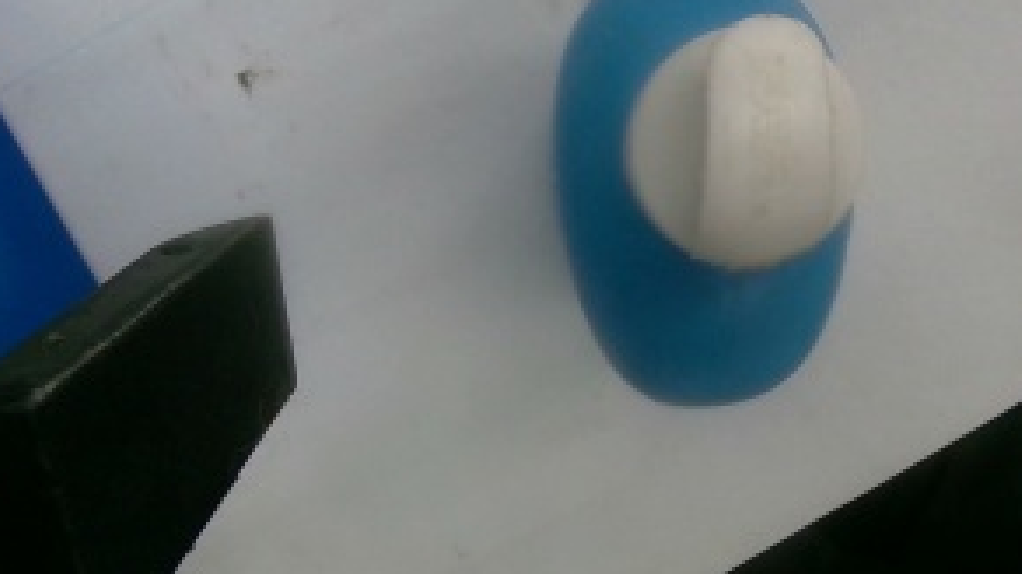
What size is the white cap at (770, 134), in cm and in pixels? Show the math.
True span ~ 3.1 cm
Edges: (638, 201), (851, 94)
Span in the image = sqrt((851 - 638)**2 + (201 - 94)**2) = 238 px
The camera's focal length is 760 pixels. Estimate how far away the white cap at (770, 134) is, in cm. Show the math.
Depth = focal length * true span / span in the image = 760 * 3.1 / 238 = 9.9 cm
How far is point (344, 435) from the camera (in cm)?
29.0
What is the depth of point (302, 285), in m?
0.286
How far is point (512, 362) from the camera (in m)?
0.292
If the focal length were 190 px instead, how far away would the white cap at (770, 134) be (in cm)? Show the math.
Depth = focal length * true span / span in the image = 190 * 3.1 / 238 = 2.5 cm
